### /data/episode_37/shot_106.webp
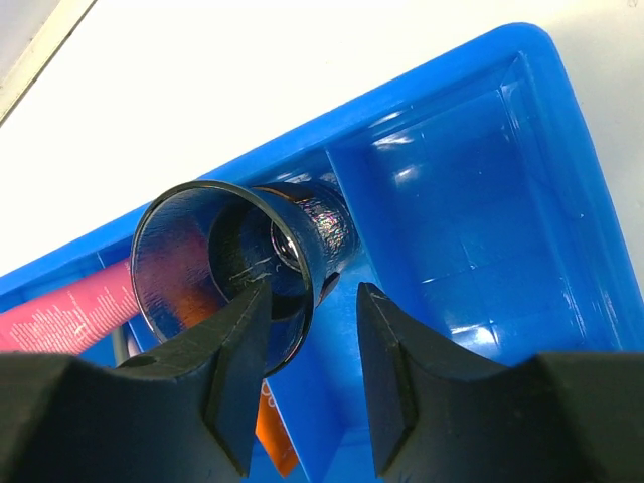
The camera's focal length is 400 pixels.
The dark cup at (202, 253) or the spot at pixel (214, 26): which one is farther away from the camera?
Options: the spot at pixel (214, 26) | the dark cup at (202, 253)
the spot at pixel (214, 26)
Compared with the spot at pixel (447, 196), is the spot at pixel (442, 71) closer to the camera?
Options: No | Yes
Yes
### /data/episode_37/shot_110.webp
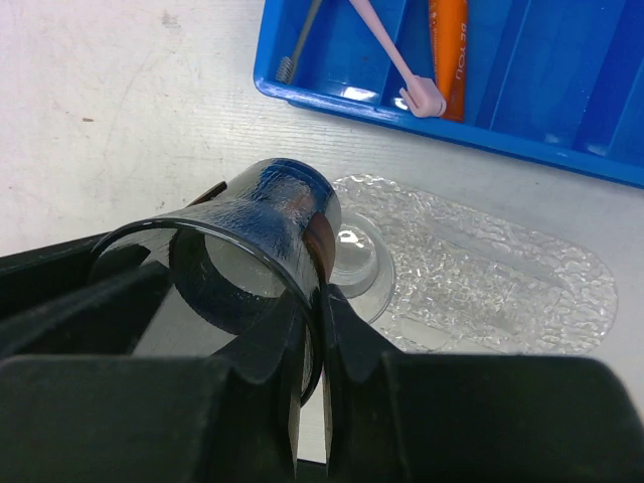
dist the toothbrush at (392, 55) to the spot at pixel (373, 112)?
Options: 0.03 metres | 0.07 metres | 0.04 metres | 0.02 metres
0.04 metres
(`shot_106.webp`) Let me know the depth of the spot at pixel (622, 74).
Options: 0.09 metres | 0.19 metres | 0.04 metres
0.19 metres
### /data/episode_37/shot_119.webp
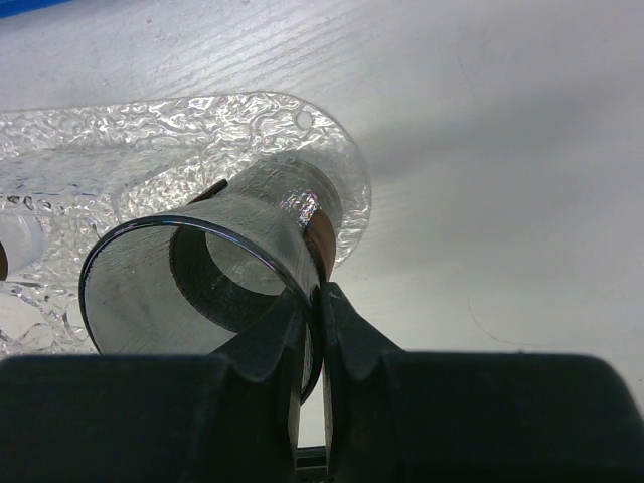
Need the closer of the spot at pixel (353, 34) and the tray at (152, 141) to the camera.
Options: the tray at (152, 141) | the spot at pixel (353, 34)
the spot at pixel (353, 34)
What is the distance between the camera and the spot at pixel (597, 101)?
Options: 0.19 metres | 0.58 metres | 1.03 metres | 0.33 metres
0.19 metres
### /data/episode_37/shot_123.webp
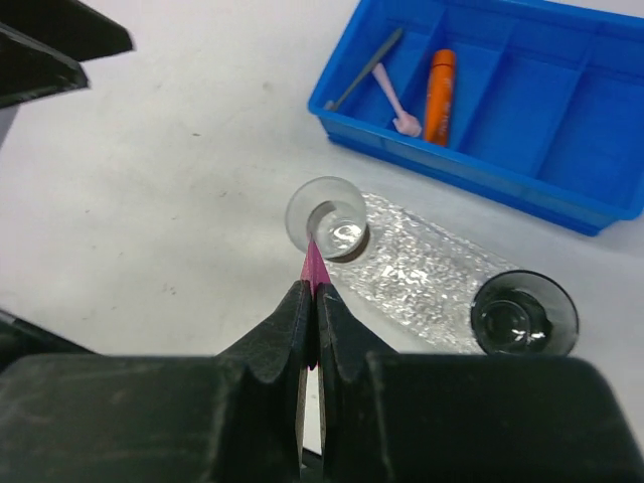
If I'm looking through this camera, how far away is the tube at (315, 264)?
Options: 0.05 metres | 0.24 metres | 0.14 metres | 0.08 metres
0.14 metres
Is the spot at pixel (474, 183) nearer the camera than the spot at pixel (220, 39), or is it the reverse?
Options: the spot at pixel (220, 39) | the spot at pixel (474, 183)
the spot at pixel (474, 183)
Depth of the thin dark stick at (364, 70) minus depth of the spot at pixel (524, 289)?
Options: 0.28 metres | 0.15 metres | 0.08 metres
0.15 metres
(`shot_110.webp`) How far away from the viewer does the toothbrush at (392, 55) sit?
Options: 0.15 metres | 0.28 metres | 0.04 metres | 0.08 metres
0.28 metres
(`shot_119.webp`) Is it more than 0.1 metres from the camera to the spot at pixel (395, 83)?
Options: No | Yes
Yes
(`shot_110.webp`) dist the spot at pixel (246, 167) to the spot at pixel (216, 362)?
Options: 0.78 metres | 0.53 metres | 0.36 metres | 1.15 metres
0.36 metres
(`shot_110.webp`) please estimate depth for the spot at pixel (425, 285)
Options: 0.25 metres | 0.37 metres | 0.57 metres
0.37 metres
